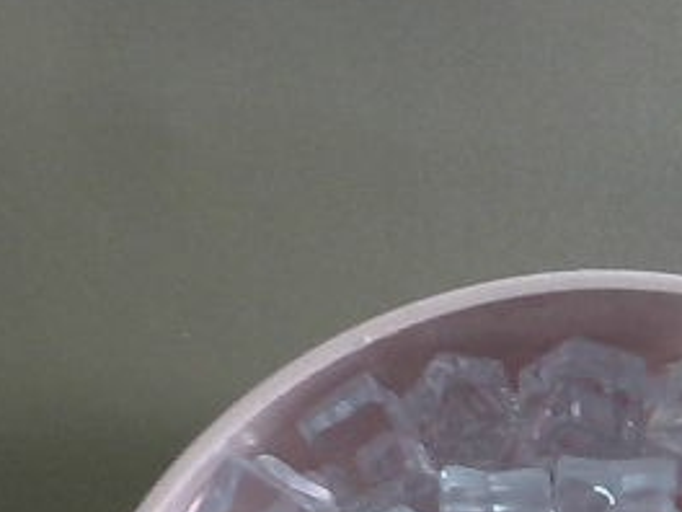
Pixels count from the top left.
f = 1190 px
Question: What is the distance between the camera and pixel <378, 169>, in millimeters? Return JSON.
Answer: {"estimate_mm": 315}

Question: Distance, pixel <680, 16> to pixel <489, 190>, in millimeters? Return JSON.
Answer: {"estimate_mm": 67}

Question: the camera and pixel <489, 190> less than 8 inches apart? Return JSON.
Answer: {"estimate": false}

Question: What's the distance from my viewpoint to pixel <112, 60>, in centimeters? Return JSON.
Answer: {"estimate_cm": 30.8}

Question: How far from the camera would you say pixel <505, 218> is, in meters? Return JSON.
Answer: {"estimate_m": 0.318}

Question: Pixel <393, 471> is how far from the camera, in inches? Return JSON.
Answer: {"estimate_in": 10.4}

